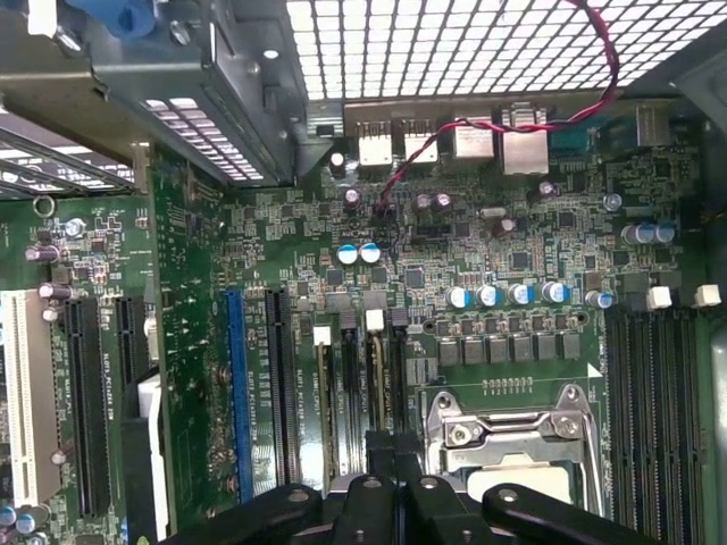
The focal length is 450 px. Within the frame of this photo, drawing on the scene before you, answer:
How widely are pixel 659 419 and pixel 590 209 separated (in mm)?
96

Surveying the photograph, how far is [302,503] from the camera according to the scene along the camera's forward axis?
0.104 metres

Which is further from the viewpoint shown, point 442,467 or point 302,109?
point 442,467

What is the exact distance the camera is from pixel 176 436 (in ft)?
0.408

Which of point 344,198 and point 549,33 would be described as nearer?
point 549,33

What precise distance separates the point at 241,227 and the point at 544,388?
147mm

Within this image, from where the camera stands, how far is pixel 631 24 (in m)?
0.114

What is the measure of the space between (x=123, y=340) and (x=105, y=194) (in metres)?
0.062

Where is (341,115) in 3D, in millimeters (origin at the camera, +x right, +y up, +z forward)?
(-7, 59, 163)

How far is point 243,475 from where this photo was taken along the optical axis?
0.184m

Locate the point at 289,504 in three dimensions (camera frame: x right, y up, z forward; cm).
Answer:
(-1.7, -5.2, 10.3)

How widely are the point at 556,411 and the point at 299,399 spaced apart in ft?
0.357

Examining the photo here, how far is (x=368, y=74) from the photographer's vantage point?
0.135m

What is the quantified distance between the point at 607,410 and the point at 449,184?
12.0 cm

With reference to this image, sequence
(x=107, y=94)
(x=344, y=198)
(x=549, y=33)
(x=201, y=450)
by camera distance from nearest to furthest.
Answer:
(x=107, y=94)
(x=549, y=33)
(x=201, y=450)
(x=344, y=198)

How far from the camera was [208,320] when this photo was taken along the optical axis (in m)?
0.154

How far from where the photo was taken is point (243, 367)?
18.8 cm

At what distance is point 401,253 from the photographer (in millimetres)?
192

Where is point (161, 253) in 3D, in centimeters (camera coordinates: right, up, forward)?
(-5.4, 0.7, 12.2)

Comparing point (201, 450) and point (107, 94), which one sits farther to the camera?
point (201, 450)

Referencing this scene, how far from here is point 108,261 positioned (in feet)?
0.620

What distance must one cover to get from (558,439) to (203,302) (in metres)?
0.155

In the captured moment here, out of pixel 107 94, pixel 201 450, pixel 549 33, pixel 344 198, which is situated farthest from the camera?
pixel 344 198
